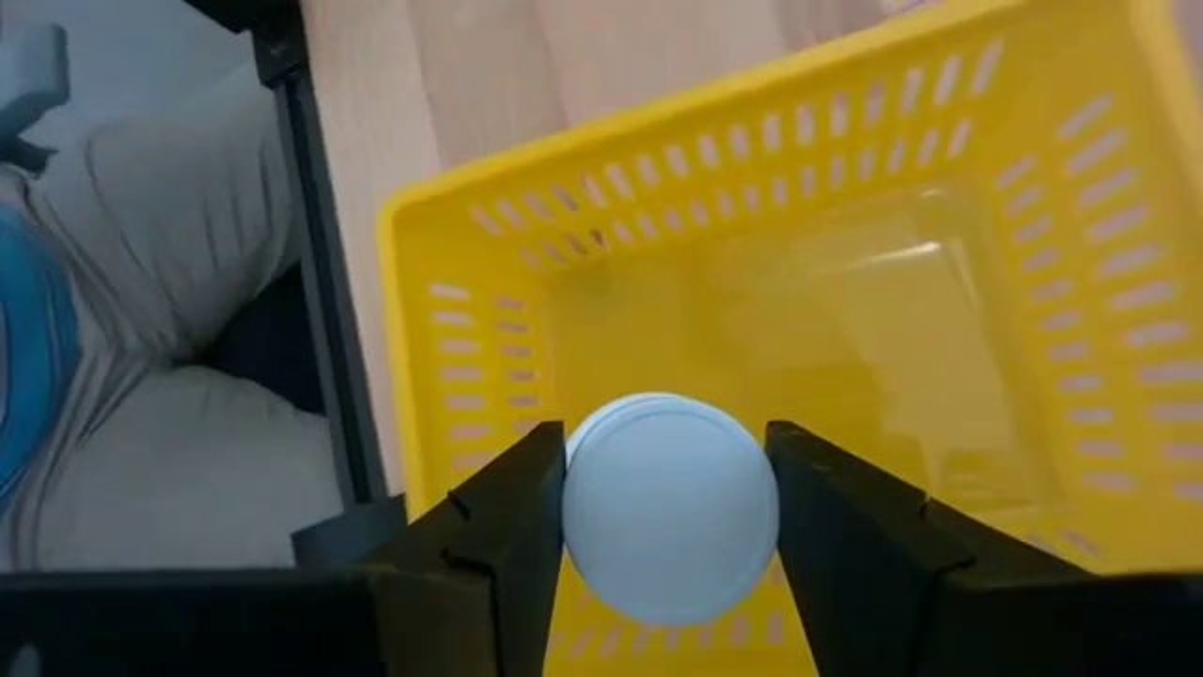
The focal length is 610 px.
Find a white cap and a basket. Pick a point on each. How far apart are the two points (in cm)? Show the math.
White cap: pixel (670, 482), depth ≈ 9.6 cm
Basket: pixel (861, 245), depth ≈ 16.1 cm
Offset in the image plane ≈ 7.5 cm
Depth offset = 16.1 − 9.6 = 6.5 cm
Straight-line distance = √(offset in the image plane² + depth offset²) = √(7.5² + 6.5²) = 9.9 cm
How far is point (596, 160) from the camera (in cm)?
13.2
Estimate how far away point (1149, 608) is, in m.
0.04
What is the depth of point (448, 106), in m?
0.21
